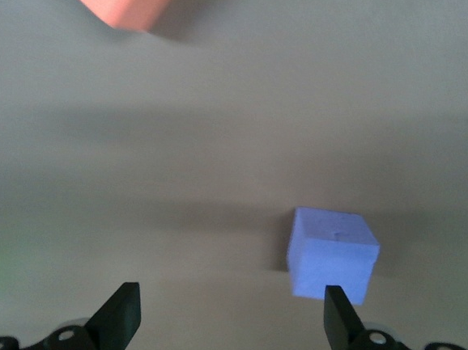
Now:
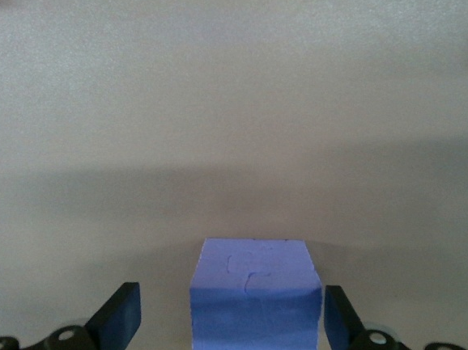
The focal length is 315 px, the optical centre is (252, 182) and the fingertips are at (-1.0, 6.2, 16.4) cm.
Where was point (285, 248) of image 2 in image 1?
[351, 219]
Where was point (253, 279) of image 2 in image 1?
[338, 236]
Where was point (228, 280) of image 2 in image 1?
[323, 235]
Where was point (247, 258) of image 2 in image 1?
[332, 224]
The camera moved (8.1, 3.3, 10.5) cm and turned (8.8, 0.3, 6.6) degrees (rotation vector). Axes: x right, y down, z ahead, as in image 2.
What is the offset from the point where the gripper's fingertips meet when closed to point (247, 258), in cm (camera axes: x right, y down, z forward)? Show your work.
In image 1: (332, 224)
Lens distortion: small
Corrected for the turn = (332, 224) rotated by (-8.8, -0.3, -6.6) degrees = (340, 265)
Disparity in x = 340 − 247 = 93 px
Pixels from centre = 340 − 252 = 88 px
Depth = (focal length × move right − pixels from centre × move ahead) ÷ disparity = (315 × 8.1 − 88 × 10.5) ÷ 93 = (2551.5 − 924) ÷ 93 = 1627.5 ÷ 93 = 17.5 cm
Right of the camera = (x − centre x) × depth ÷ focal length = (247 − 252) × 17.5 ÷ 315 = -0.3 cm
Down from the camera = (y − centre y) × depth ÷ focal length = (258 − 182) × 17.5 ÷ 315 = 4.2 cm
Offset = (right, down, depth) − fingertips = (-0.3, 4.2, 17.5) − (-1.0, 6.2, 16.4) = (0.7, -2.0, 1.1) cm
Between the fingers? no
